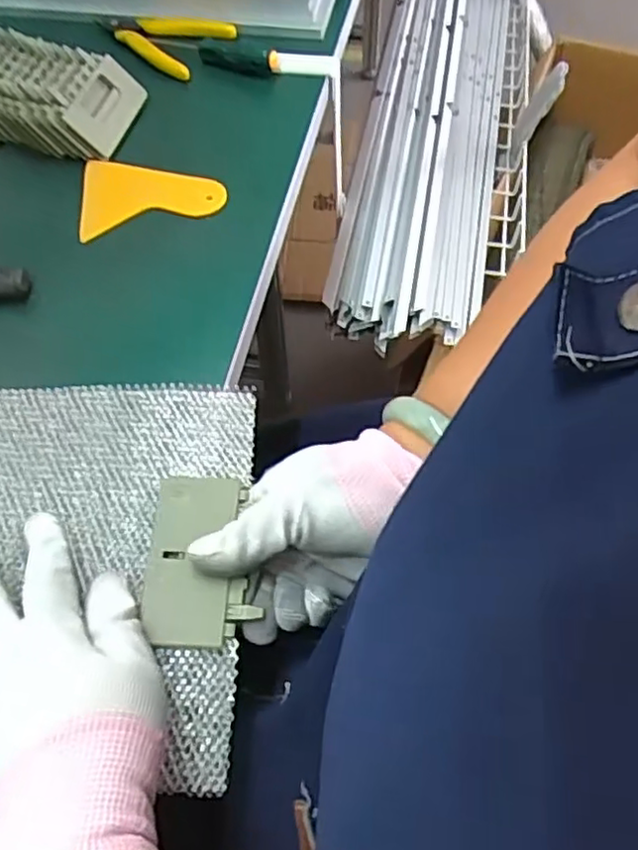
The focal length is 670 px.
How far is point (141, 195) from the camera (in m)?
0.480
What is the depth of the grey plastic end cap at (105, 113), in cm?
50.9
